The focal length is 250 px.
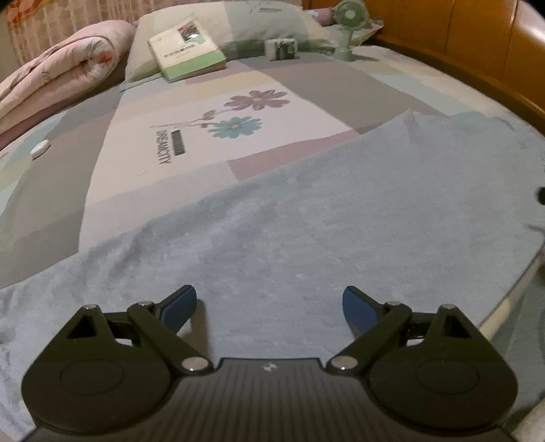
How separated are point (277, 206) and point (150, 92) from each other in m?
0.514

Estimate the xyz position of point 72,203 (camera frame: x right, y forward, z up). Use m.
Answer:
(-0.242, 0.241, 0.032)

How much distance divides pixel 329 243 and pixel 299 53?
729 mm

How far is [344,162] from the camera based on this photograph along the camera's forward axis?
0.799ft

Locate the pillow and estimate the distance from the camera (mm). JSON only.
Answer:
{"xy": [245, 23], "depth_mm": 587}

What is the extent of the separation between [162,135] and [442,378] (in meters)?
0.388

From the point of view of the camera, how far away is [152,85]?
54.5 centimetres

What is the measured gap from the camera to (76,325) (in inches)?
2.71

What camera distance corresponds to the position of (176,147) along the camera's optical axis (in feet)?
0.992

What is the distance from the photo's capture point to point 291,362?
2.44 inches

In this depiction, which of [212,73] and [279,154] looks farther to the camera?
[212,73]

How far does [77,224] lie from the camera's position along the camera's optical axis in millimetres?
215

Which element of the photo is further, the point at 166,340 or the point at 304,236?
the point at 304,236

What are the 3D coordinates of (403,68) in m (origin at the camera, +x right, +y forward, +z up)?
(0.419, 0.596, 0.508)

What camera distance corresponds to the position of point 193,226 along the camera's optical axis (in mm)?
197

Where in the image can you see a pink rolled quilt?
[64,64]

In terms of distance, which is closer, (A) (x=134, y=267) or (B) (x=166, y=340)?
(B) (x=166, y=340)

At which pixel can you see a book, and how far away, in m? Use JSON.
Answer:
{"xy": [185, 48], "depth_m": 0.550}

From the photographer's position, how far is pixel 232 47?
606mm

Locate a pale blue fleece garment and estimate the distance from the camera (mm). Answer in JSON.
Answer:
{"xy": [289, 221], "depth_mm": 200}

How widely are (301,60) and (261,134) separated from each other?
454 mm
